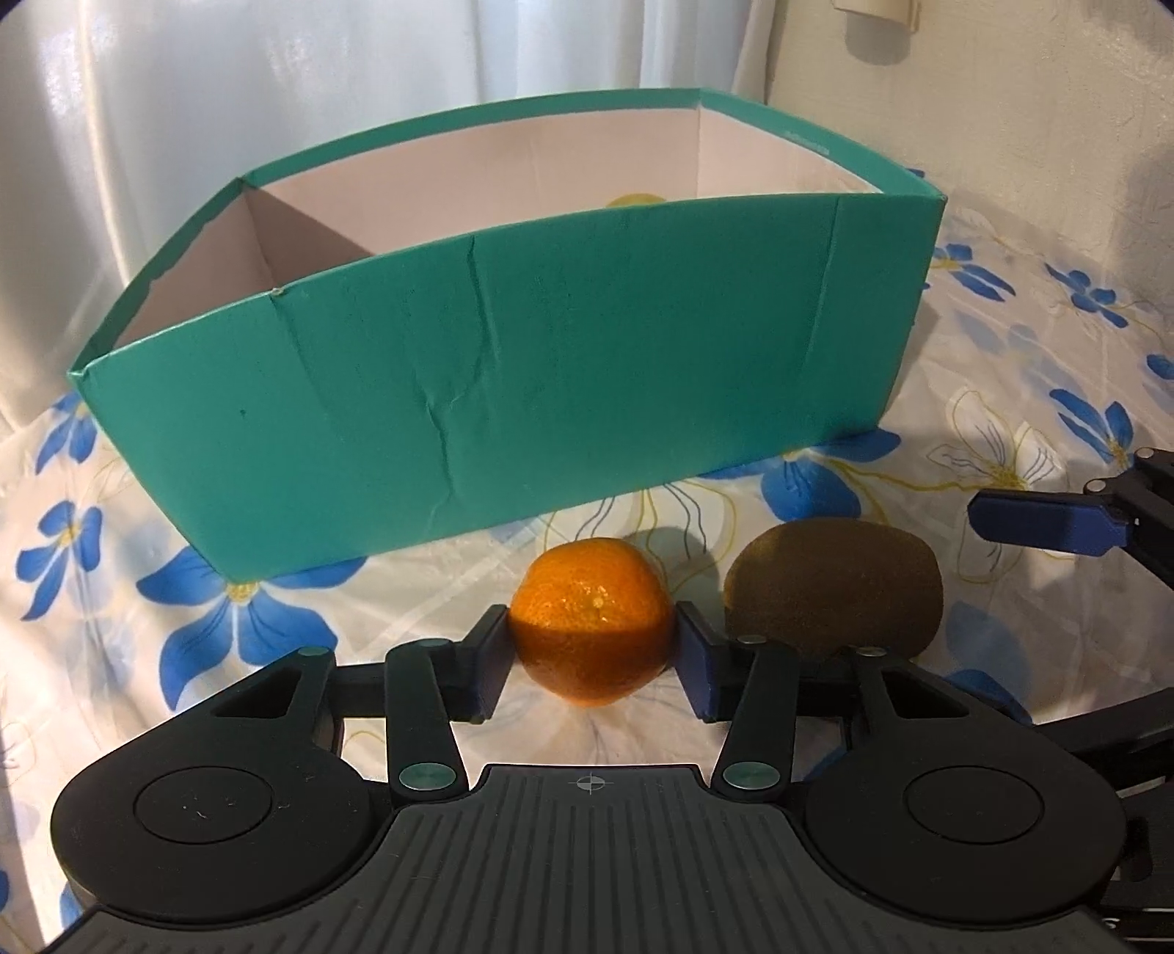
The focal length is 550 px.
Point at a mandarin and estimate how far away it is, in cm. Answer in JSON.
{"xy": [591, 621], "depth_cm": 12.3}
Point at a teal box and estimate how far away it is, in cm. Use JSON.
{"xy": [513, 388], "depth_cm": 15.0}
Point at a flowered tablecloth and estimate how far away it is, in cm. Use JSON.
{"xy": [243, 624], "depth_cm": 17.0}
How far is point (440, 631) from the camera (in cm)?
16.9
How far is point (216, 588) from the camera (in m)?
0.180
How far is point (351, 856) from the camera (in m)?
0.045
